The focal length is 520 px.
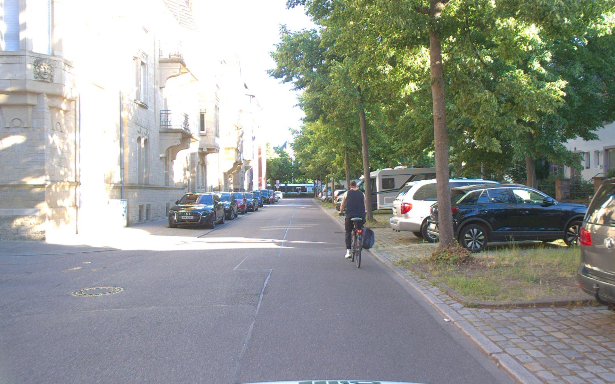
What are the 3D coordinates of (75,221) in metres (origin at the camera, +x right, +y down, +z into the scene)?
(-7.99, 1.04, 17.41)

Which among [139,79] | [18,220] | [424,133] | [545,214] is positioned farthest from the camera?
[424,133]

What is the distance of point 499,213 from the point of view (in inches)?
485

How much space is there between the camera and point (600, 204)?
5.85m

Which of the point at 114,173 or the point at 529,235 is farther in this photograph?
the point at 114,173

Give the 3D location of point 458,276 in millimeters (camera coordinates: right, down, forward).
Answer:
(2309, 1327, 8187)

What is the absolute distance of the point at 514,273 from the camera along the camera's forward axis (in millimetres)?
8472

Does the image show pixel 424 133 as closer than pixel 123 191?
No

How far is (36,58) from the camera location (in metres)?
15.1

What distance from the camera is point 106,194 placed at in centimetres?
2036

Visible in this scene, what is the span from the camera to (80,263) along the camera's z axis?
11608 mm

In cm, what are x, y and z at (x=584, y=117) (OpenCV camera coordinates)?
(1008, -253, 1917)

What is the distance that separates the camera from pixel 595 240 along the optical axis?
19.3 ft

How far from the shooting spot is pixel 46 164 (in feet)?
51.1

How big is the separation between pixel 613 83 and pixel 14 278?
701 inches

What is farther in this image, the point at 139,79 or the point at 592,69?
the point at 139,79

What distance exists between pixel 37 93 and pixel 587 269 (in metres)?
15.3

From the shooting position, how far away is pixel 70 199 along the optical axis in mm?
17286

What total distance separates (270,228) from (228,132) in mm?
31606

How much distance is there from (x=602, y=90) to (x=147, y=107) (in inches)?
762

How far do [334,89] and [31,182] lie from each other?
34.8 feet

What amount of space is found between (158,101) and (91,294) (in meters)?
20.5

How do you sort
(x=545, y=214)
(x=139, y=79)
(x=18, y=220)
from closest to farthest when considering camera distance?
(x=545, y=214), (x=18, y=220), (x=139, y=79)
